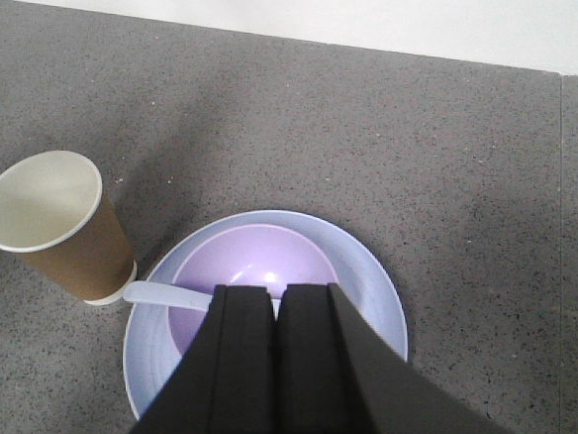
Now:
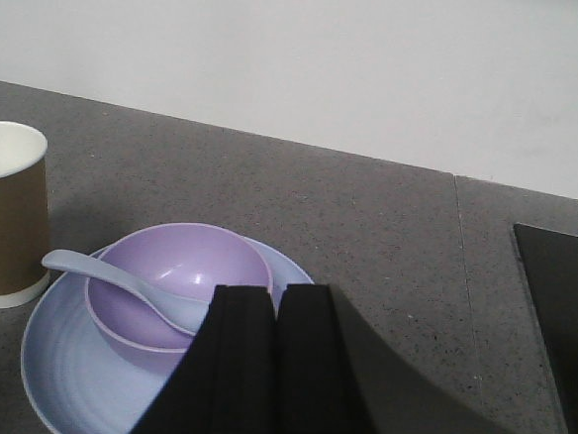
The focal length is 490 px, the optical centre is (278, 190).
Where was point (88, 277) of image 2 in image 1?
[167, 306]
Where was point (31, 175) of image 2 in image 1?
[95, 220]
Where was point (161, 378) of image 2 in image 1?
hidden
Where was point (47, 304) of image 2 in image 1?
[137, 314]
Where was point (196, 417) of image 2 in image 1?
on the gripper
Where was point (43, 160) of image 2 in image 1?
[101, 199]
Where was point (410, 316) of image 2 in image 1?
[491, 291]
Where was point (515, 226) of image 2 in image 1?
out of view
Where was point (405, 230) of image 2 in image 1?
[493, 171]
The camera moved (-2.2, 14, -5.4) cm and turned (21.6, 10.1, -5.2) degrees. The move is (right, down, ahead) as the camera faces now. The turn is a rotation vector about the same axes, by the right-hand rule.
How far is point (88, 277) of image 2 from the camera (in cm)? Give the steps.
In image 1: (167, 306)
Lens distortion: small
Without the rotation = (167, 306) rotated by (-21.6, -10.1, 5.2) degrees = (16, 530)
Shift in y = 530 - 277 = 253 px
Pixels from centre = 530 - 190 = 340 px
Depth = (focal length * move down - pixels from centre * move ahead) / shift = (490 * 14 - 340 * (-5.4)) / 253 = (6860 - (-1836)) / 253 = 8696 / 253 = 34.4 cm
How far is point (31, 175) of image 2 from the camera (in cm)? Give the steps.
In image 1: (95, 220)
Lens distortion: small
Without the rotation = (95, 220) rotated by (-21.6, -10.1, 5.2) degrees = (-49, 407)
Shift in y = 407 - 175 = 232 px
Pixels from centre = 407 - 190 = 217 px
Depth = (focal length * move down - pixels from centre * move ahead) / shift = (490 * 14 - 217 * (-5.4)) / 232 = (6860 - (-1171.8)) / 232 = 8031.8 / 232 = 34.6 cm
